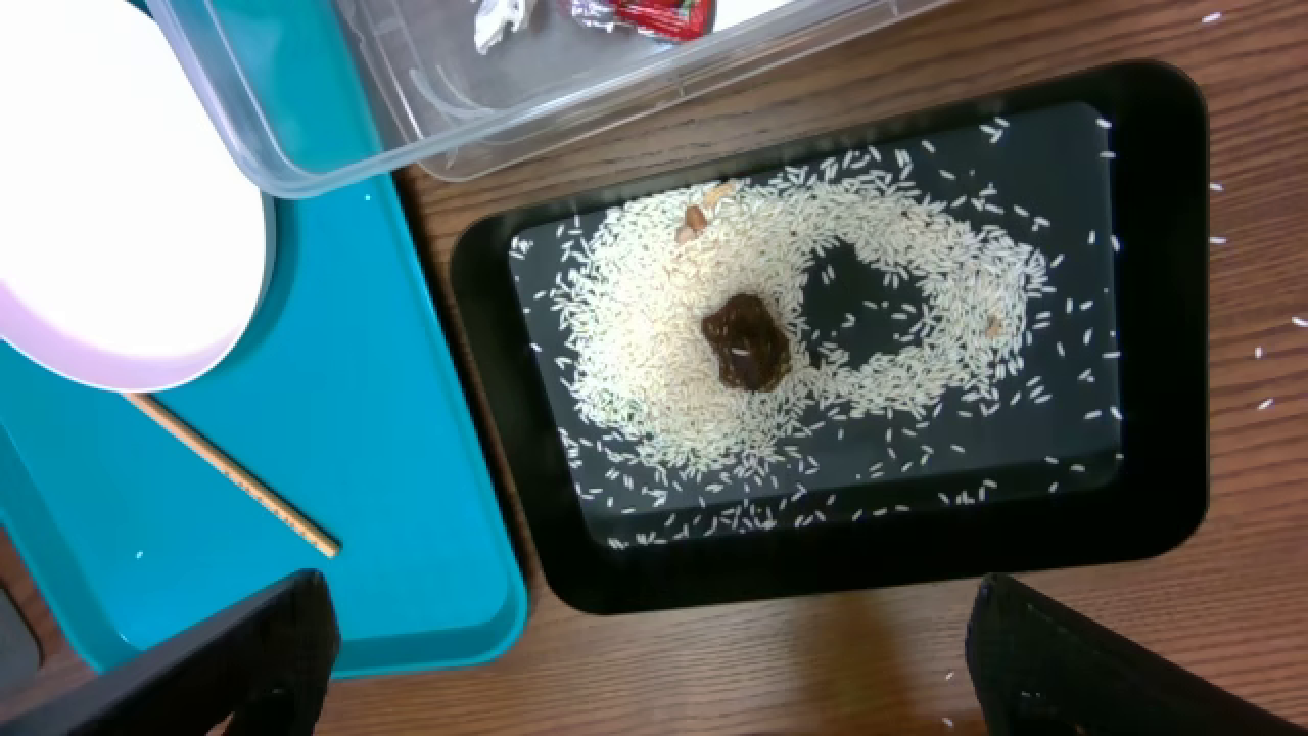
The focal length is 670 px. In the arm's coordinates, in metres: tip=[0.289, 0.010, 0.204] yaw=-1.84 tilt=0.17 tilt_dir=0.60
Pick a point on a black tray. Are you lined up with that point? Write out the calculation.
Black tray: pixel (1129, 520)
Where the gripper would land: (712, 298)
Offset right in the image: about 0.183 m
Offset up in the image: about -0.088 m
Image right, in the arm's axes = (cos(yaw), sin(yaw)) = (cos(-1.84), sin(-1.84)) = (-0.266, -0.964)
Image up, in the arm's axes = (-sin(yaw), cos(yaw)) = (0.964, -0.266)
Move = offset right * image right + offset up * image up = 0.183 * (-0.266, -0.964) + (-0.088) * (0.964, -0.266) = (-0.134, -0.153) m
New position = tip + move = (0.289, 0.010) + (-0.134, -0.153) = (0.155, -0.143) m
Length of the move = sqrt((-0.134)^2 + (-0.153)^2) = 0.203 m
Lined up (within 0.02 m)? 0.203 >= 0.02, so no
